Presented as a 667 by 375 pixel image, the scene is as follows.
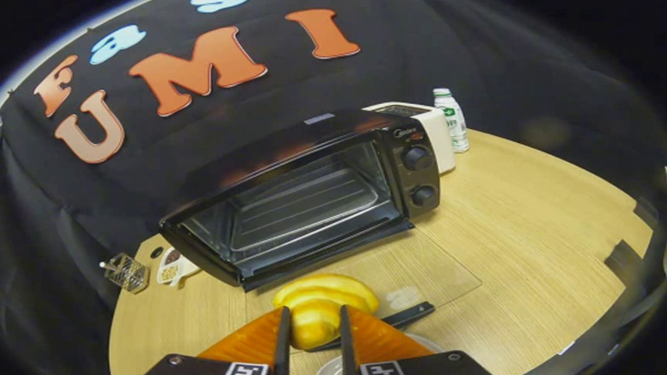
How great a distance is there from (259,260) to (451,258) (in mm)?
285

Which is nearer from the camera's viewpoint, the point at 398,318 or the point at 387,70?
the point at 398,318

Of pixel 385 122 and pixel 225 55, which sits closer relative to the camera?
pixel 385 122

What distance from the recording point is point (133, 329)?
340 millimetres

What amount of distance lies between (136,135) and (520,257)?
1.057 meters

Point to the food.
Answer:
(320,309)

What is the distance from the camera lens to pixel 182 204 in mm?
296

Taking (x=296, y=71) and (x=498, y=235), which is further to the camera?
(x=296, y=71)

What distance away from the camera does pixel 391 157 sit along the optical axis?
31.2 centimetres

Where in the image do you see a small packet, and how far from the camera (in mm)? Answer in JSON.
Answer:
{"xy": [174, 267], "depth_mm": 496}

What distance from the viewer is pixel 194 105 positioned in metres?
0.694

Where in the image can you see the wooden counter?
[540,228]

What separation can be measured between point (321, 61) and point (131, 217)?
3.266ft

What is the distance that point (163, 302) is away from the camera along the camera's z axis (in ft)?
1.313

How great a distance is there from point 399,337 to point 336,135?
0.887 ft

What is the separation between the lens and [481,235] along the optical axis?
32.5 cm

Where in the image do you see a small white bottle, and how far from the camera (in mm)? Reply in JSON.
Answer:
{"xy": [452, 119], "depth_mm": 530}

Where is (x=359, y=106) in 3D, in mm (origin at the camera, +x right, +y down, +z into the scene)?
(96, -333, 862)

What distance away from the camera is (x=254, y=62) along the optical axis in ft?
2.245

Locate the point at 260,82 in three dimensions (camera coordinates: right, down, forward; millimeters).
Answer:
(-223, -394, 726)

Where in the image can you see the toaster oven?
(308, 194)

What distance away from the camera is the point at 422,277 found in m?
0.297

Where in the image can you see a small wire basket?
(126, 271)
